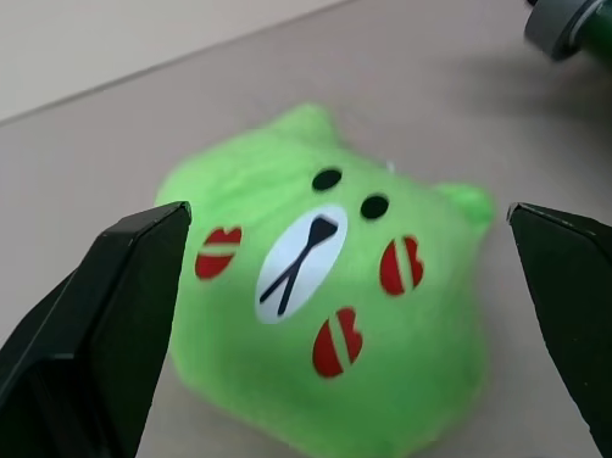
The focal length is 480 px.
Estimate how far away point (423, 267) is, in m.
0.13
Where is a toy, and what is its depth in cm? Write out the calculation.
Position in the image: (326, 327)
Edge pixels: (251, 423), (383, 167)
Apparent size = √((383 − 251)² + (423 − 167)²) = 288 px
Real size ≈ 7.7 cm
Distance = focal length × real size ÷ apparent size = 480 × 7.7 ÷ 288 = 12.8 cm
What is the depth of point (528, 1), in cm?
18.4
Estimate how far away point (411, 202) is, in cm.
13.4
